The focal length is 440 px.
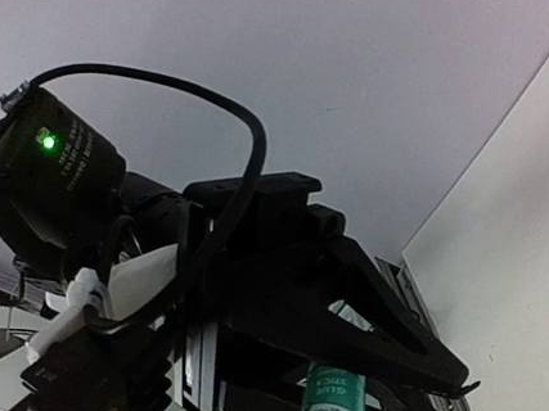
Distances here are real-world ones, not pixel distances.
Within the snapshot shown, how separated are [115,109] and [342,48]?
294mm

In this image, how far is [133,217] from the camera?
195mm

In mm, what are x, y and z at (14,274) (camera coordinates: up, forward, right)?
(-110, 662, -445)

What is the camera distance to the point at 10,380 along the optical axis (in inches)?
55.94

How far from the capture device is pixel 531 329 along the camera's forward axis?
0.41 metres

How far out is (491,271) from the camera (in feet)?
1.62

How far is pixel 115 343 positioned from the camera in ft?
0.37

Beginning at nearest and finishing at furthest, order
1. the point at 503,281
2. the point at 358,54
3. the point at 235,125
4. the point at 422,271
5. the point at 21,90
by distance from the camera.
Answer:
1. the point at 21,90
2. the point at 503,281
3. the point at 358,54
4. the point at 235,125
5. the point at 422,271

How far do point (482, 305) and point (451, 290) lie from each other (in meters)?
0.06

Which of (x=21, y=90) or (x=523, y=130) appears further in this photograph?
(x=523, y=130)

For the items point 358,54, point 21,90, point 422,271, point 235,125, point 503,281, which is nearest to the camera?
point 21,90

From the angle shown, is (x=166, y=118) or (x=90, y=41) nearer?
(x=90, y=41)

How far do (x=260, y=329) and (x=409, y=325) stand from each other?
0.05m

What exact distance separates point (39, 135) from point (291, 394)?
0.453 ft

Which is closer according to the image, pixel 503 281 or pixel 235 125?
pixel 503 281

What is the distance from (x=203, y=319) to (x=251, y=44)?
16.76 inches

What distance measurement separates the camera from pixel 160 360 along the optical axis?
0.12 meters

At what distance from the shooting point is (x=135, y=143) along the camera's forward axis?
55.9 centimetres

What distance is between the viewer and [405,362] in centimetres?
12.5

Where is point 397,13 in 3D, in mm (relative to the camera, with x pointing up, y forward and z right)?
(236, 492, 146)

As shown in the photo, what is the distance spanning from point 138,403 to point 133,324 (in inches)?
0.95

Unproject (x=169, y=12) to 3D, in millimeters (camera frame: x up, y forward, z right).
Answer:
(227, 478, -126)

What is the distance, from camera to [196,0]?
0.47 meters
